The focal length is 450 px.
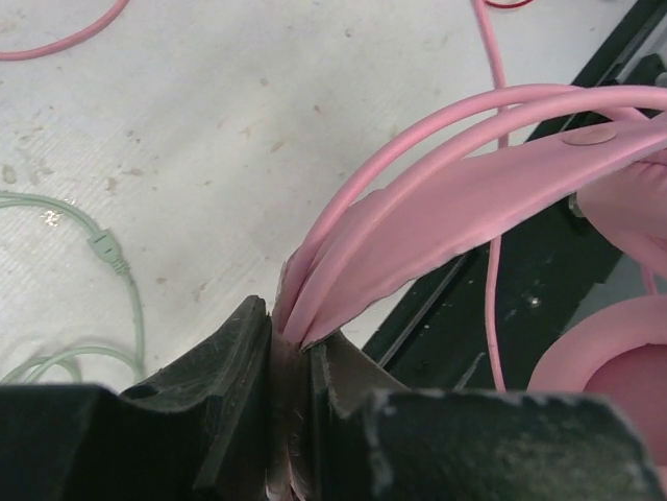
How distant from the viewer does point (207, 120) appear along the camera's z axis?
11.72 inches

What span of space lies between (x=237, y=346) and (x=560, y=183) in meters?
0.085

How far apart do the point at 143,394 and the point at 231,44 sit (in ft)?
0.935

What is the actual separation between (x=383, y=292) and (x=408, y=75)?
29.8 cm

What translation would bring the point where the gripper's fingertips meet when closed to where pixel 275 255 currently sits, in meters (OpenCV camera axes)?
(-0.027, -0.015, 0.176)

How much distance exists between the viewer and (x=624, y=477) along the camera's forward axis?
0.031 meters

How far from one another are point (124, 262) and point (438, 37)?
0.297 m

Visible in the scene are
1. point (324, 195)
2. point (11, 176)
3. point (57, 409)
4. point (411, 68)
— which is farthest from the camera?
point (411, 68)

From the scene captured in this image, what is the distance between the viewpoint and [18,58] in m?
0.249

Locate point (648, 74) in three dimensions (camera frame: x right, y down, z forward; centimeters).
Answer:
(31.7, -17.7, 47.3)

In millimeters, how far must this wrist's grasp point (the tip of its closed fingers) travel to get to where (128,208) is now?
181

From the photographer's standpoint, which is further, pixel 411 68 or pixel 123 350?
pixel 411 68

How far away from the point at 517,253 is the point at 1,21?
419 mm

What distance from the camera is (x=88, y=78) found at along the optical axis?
265mm

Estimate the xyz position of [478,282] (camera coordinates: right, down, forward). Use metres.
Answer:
(0.127, 0.028, 0.405)

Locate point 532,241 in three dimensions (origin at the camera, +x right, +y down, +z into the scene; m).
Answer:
(0.182, -0.008, 0.426)

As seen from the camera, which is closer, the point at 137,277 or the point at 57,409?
the point at 57,409

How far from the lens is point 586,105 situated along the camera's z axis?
0.114 meters

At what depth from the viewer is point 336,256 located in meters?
0.108

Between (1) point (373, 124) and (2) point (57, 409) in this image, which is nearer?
(2) point (57, 409)

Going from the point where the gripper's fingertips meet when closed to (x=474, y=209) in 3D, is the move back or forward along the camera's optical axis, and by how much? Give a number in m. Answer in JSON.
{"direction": "back", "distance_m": 0.037}

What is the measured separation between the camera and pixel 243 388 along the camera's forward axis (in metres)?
0.080

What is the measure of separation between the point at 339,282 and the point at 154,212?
21.5cm

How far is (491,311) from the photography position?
411 millimetres

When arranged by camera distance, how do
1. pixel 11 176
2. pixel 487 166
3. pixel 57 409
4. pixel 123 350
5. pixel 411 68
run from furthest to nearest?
1. pixel 411 68
2. pixel 123 350
3. pixel 11 176
4. pixel 487 166
5. pixel 57 409

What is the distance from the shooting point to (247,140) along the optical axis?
0.310 m

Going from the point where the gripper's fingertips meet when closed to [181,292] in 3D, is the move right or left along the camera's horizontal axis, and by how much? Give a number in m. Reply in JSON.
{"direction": "left", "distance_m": 0.087}
